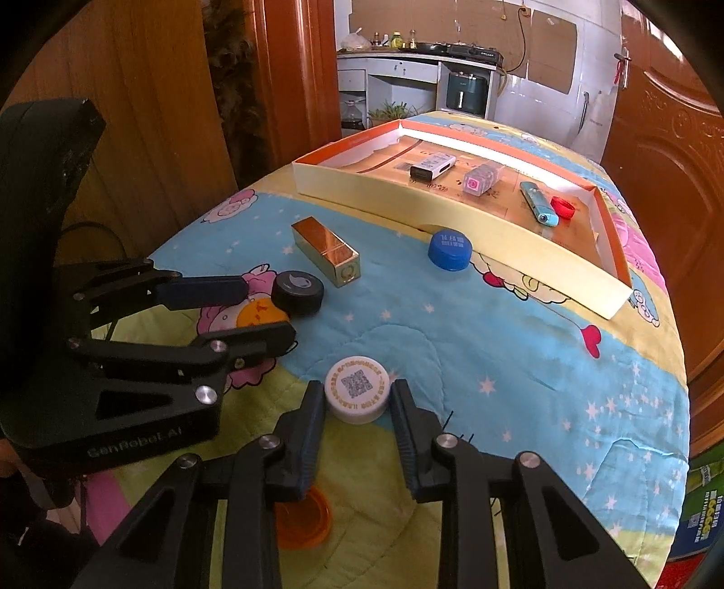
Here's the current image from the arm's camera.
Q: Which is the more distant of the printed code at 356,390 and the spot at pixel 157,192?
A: the spot at pixel 157,192
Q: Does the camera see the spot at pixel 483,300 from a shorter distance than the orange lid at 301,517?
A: no
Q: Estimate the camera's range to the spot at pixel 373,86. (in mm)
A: 1466 millimetres
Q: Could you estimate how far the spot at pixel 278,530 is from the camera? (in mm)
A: 85 millimetres
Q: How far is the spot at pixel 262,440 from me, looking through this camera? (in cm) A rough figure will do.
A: 8 centimetres
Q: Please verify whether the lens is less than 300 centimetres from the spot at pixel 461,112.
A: yes
